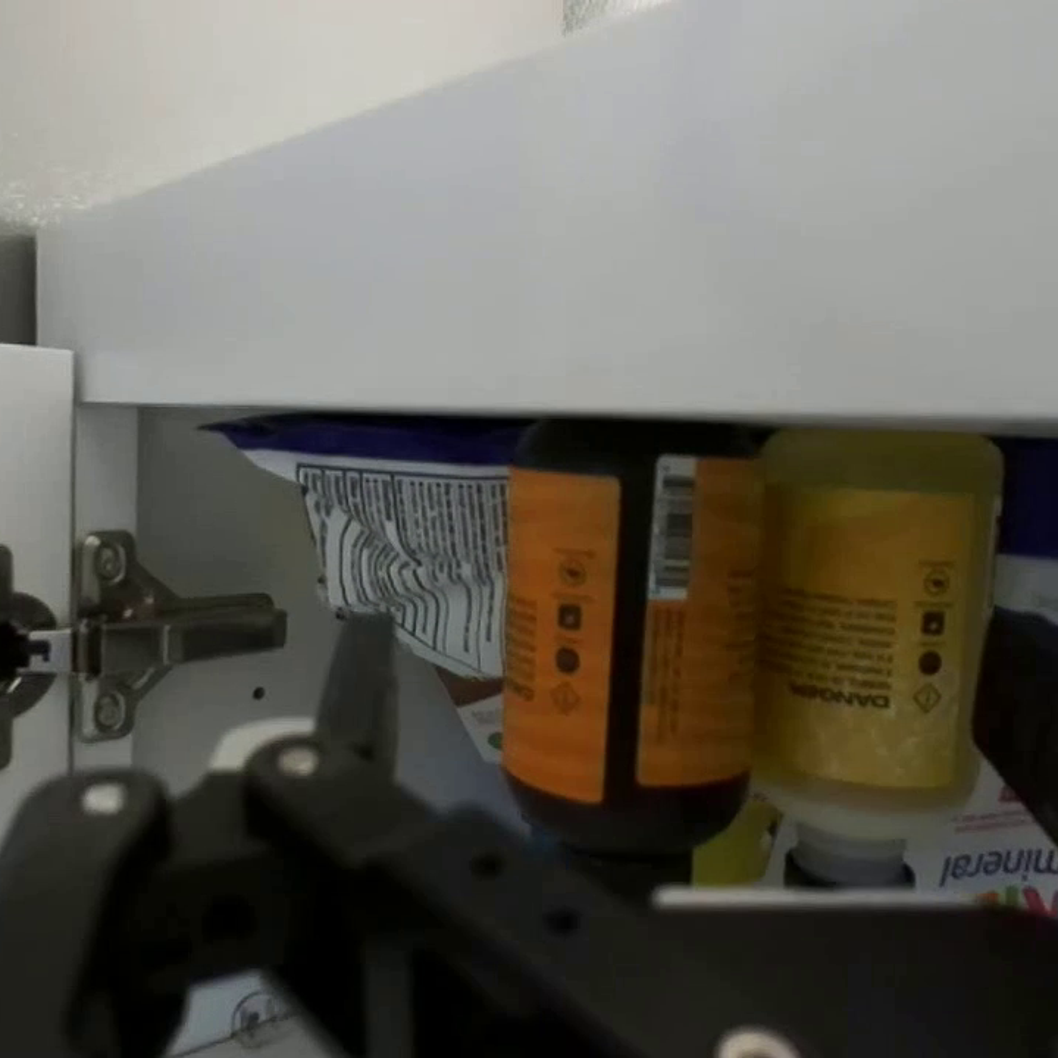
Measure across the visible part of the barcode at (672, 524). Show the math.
Physical size ≈ 2.4 cm
Opposite edges: (668, 598), (677, 459)
Size in pixels = √((677 − 668)² + (598 − 459)²) = 139 px
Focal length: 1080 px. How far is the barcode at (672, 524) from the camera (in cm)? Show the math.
Distance from the camera = focal length × physical size / size in pixels = 1080 × 2.4 / 139 = 18.6 cm
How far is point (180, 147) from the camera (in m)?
0.388
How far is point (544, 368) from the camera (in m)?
0.174
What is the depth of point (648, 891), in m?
0.203
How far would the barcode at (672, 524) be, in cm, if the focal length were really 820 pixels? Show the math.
Distance from the camera = focal length × physical size / size in pixels = 820 × 2.4 / 139 = 14.2 cm
